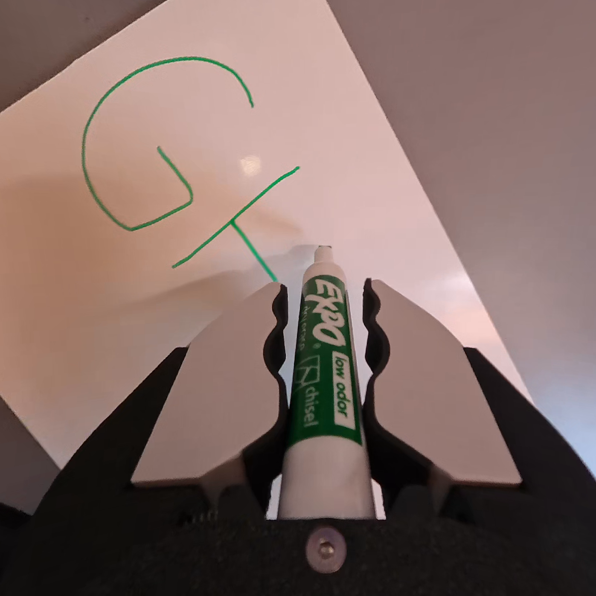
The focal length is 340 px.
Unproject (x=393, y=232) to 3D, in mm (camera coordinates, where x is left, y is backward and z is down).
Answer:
(-48, -165, -32)

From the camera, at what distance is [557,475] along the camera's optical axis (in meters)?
0.058

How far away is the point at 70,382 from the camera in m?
0.182

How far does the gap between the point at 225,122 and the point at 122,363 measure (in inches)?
4.98

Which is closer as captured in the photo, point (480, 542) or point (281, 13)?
point (480, 542)

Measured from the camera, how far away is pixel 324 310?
0.102 m

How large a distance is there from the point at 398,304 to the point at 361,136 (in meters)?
0.093

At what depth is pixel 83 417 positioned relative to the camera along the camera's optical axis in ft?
0.605

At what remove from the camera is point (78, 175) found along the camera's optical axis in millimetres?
169

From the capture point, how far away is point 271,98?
16.0 centimetres

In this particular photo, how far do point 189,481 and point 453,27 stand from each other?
0.657 ft

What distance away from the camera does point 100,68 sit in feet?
0.533

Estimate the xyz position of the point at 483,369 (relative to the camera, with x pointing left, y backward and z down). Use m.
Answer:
(-0.047, -0.082, 0.018)

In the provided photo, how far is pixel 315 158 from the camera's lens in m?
0.162

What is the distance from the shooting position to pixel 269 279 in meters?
0.171

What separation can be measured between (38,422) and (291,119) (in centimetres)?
19.5

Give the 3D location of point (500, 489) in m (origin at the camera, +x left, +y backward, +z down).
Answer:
(-0.036, -0.057, 0.034)

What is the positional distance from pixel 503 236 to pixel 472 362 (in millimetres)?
108

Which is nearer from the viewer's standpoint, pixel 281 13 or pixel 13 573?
pixel 13 573

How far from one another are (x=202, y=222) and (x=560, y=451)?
0.157 metres
